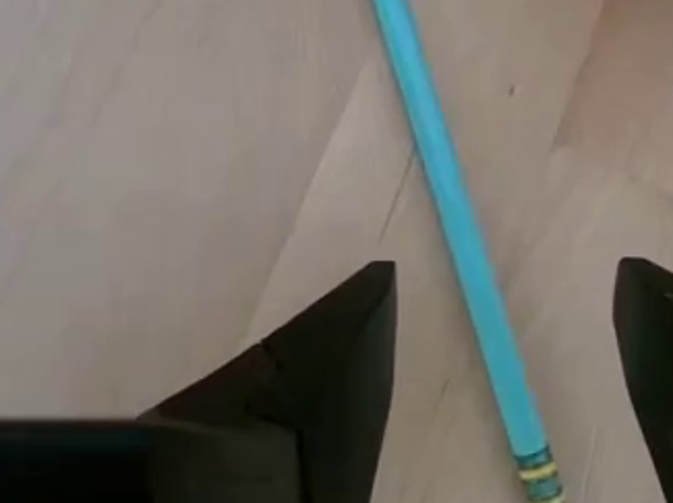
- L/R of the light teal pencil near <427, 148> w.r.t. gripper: Left.
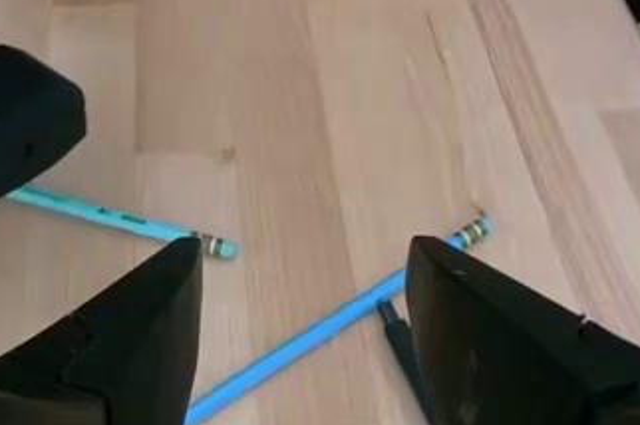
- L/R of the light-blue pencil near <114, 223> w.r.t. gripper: Left.
